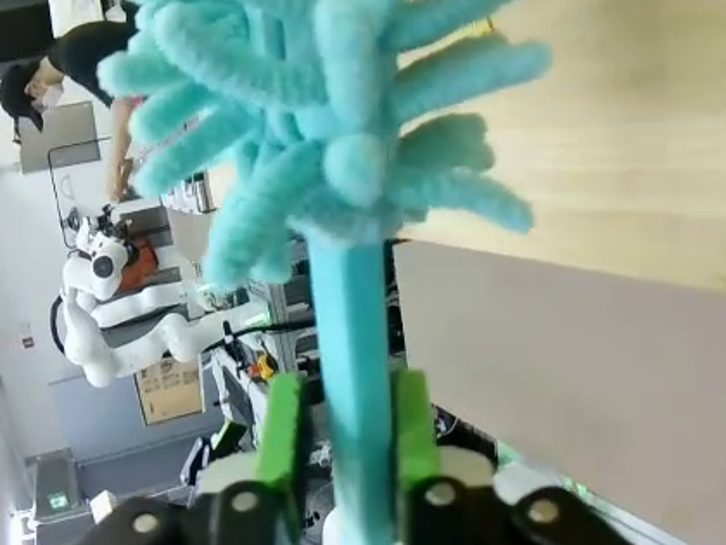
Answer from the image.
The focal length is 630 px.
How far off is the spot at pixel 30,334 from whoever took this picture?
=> approximately 574.7 centimeters
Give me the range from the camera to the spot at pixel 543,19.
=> approximately 21.0 centimeters
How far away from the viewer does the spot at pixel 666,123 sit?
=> approximately 17.7 centimeters
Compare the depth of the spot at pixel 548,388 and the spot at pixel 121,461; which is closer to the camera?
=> the spot at pixel 548,388
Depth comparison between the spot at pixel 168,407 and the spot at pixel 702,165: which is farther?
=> the spot at pixel 168,407
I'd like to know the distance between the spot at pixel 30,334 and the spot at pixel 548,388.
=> approximately 616.2 centimeters
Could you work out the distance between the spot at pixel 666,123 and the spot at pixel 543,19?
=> approximately 6.3 centimeters
